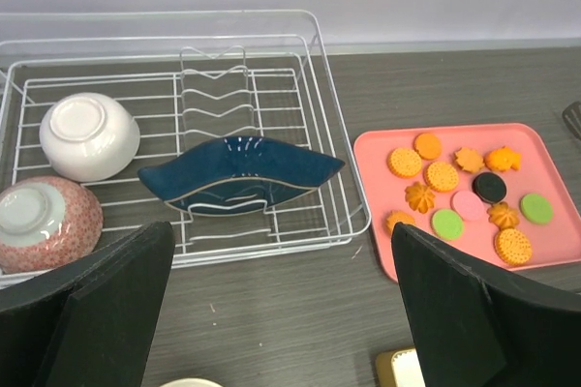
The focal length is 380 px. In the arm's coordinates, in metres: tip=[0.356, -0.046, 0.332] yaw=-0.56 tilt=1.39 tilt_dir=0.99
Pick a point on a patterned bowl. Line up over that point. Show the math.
Patterned bowl: at (43, 224)
Going straight down, the gripper lands at: (252, 336)
Offset right in the image ≈ -0.213 m
Offset up in the image ≈ 0.089 m
Image right, in the arm's axes = (cos(yaw), sin(yaw)) = (cos(-0.56), sin(-0.56)) = (0.847, -0.531)
Image up, in the arm's axes = (-sin(yaw), cos(yaw)) = (0.531, 0.847)
Move = offset right × image right + offset up × image up = -0.213 × (0.847, -0.531) + 0.089 × (0.531, 0.847) = (-0.133, 0.188) m
Goal = tip + move = (0.356, -0.046) + (-0.133, 0.188) = (0.223, 0.142) m
Length of the move = √((-0.133)² + 0.188²) = 0.230 m
Lined up to begin with (within 0.02 m)? 0.230 ≥ 0.02, so no
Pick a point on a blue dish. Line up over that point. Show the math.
Blue dish: at (229, 176)
Going straight down, the gripper lands at: (252, 336)
Offset right in the image ≈ -0.032 m
Offset up in the image ≈ 0.123 m
Image right, in the arm's axes = (cos(yaw), sin(yaw)) = (cos(-0.56), sin(-0.56)) = (0.847, -0.531)
Image up, in the arm's axes = (-sin(yaw), cos(yaw)) = (0.531, 0.847)
Move = offset right × image right + offset up × image up = -0.032 × (0.847, -0.531) + 0.123 × (0.531, 0.847) = (0.038, 0.121) m
Goal = tip + move = (0.356, -0.046) + (0.038, 0.121) = (0.394, 0.075) m
Length of the move = √(0.038² + 0.121²) = 0.127 m
Lined up to begin with (within 0.02 m)? 0.127 ≥ 0.02, so no
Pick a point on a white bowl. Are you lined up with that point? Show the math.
White bowl: at (90, 137)
Going straight down, the gripper lands at: (252, 336)
Offset right in the image ≈ -0.189 m
Offset up in the image ≈ 0.189 m
Image right, in the arm's axes = (cos(yaw), sin(yaw)) = (cos(-0.56), sin(-0.56)) = (0.847, -0.531)
Image up, in the arm's axes = (-sin(yaw), cos(yaw)) = (0.531, 0.847)
Move = offset right × image right + offset up × image up = -0.189 × (0.847, -0.531) + 0.189 × (0.531, 0.847) = (-0.060, 0.260) m
Goal = tip + move = (0.356, -0.046) + (-0.060, 0.260) = (0.296, 0.214) m
Length of the move = √((-0.060)² + 0.260²) = 0.267 m
Lined up (within 0.02 m)? 0.267 ≥ 0.02, so no
